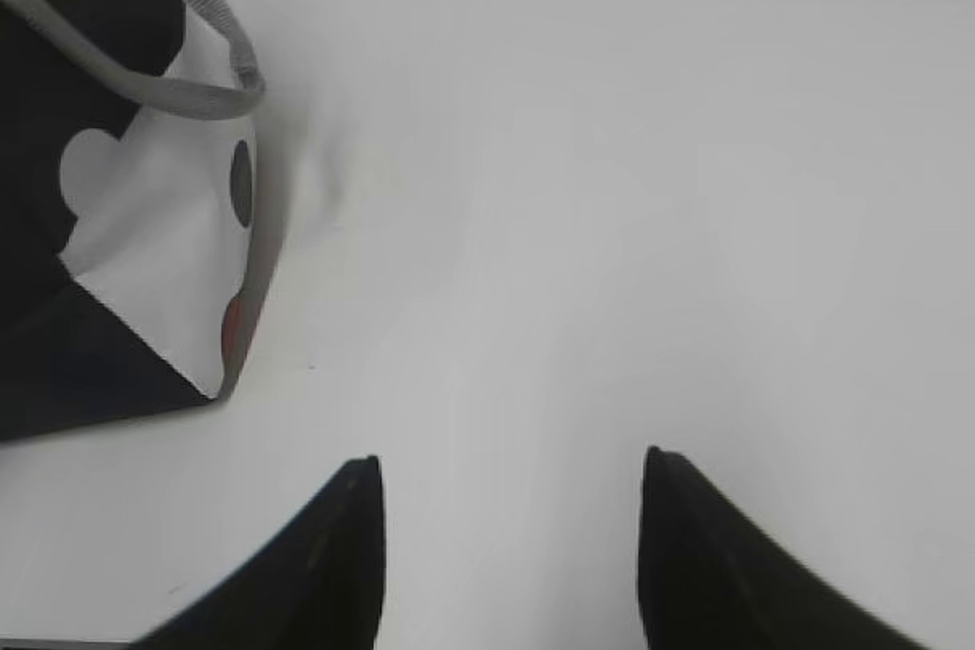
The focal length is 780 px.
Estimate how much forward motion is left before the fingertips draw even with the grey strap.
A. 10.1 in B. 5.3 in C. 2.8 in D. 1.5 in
A. 10.1 in
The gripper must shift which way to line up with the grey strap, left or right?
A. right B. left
B. left
